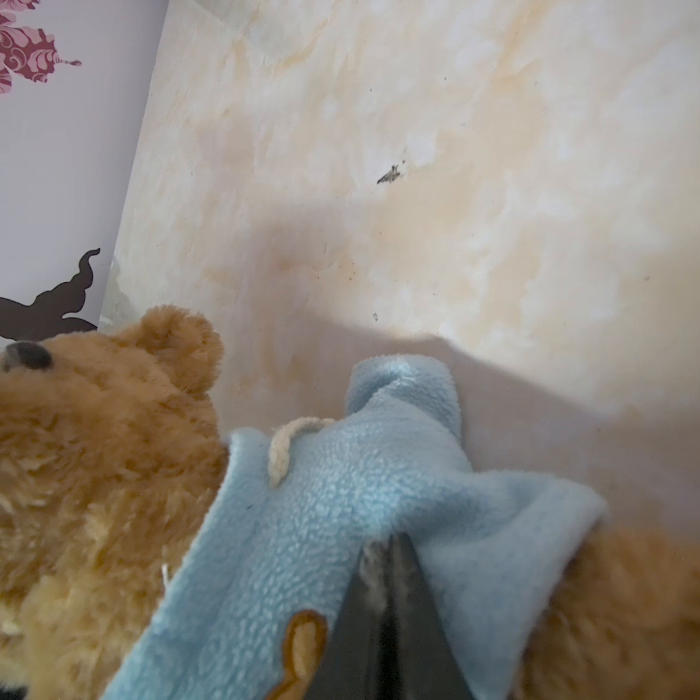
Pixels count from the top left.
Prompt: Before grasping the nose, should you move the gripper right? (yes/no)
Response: No

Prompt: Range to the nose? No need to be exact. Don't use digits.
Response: One hundred eleven millimetres

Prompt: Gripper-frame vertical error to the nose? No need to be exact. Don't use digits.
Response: Thirty-one millimetres up

